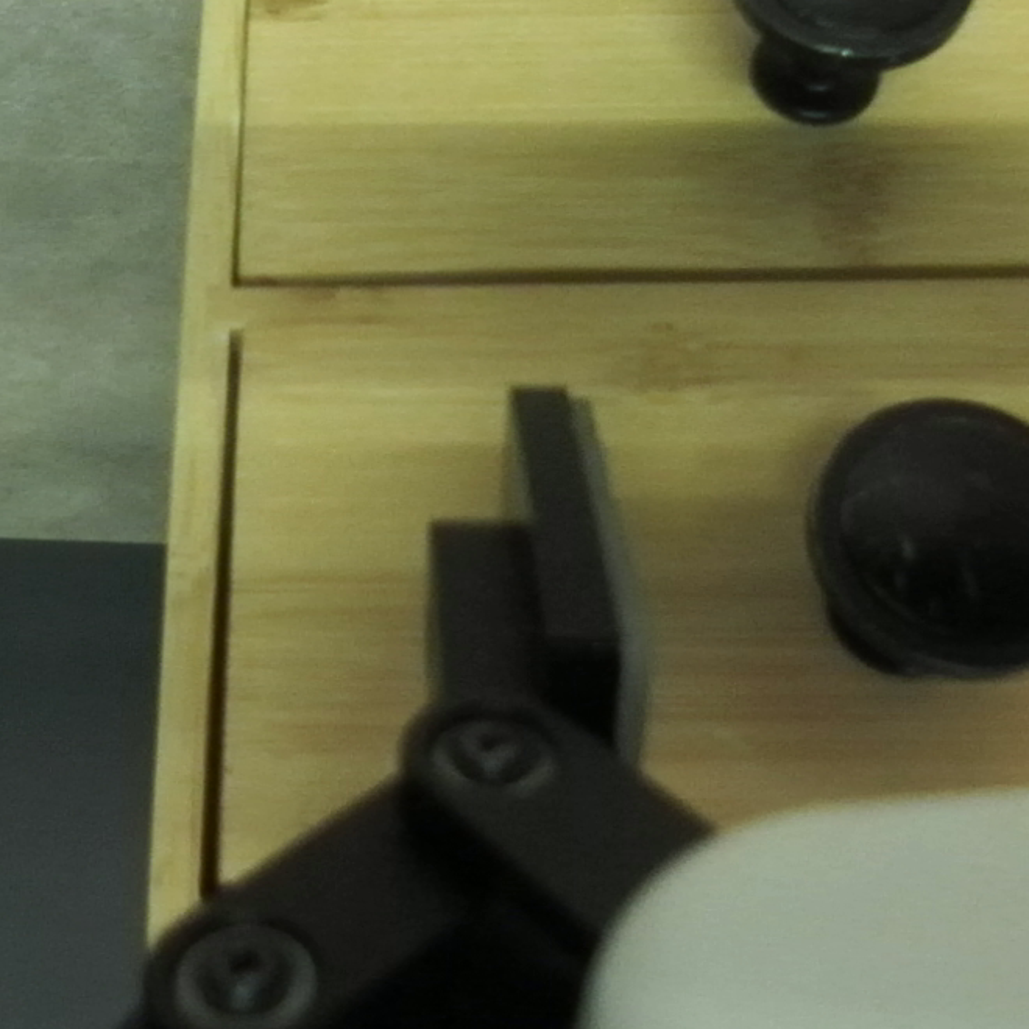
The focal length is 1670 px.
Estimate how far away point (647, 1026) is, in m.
0.074
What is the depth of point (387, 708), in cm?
19.2
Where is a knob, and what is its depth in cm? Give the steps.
Location: (959, 533)
Edge pixels: (960, 401), (960, 678)
Apparent size = 678 − 401 = 277 px
Real size ≈ 3.1 cm
Depth = focal length × real size ÷ apparent size = 1670 × 3.1 ÷ 277 = 18.7 cm
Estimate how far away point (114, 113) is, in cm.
32.1
